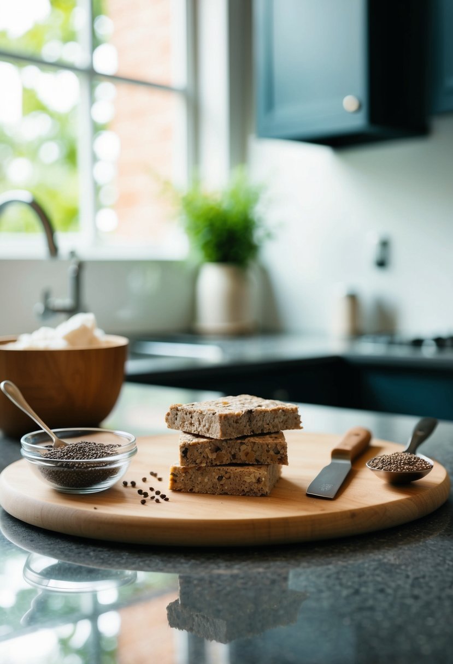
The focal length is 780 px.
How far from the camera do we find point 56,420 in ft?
4.00

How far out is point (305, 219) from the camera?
3584mm

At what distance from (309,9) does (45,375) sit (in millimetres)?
2271

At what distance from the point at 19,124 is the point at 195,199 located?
79 cm

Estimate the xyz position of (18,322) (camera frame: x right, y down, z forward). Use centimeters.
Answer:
(-79, -3, 297)

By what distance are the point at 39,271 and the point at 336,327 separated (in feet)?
4.14

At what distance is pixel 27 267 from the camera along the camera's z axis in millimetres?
2975

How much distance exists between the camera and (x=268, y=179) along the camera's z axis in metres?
3.63

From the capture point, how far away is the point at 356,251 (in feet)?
11.1

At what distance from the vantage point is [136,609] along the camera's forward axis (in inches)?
23.0

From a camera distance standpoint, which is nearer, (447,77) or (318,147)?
(447,77)

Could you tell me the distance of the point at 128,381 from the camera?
2.19m

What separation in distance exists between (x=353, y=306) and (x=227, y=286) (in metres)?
0.57

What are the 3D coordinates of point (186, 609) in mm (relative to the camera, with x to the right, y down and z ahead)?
(-30, 207, 582)

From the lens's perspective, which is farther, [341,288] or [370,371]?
[341,288]

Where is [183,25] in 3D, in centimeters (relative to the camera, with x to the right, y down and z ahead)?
(-20, -148, 374)

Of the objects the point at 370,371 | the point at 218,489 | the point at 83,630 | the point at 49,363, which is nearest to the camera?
the point at 83,630

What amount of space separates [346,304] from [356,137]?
2.29 ft

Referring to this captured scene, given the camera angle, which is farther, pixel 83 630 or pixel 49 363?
pixel 49 363

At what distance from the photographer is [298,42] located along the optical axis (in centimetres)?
301

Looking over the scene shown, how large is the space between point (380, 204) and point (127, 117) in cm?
124

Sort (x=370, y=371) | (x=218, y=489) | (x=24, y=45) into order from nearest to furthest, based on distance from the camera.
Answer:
(x=218, y=489), (x=370, y=371), (x=24, y=45)

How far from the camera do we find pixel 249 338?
132 inches
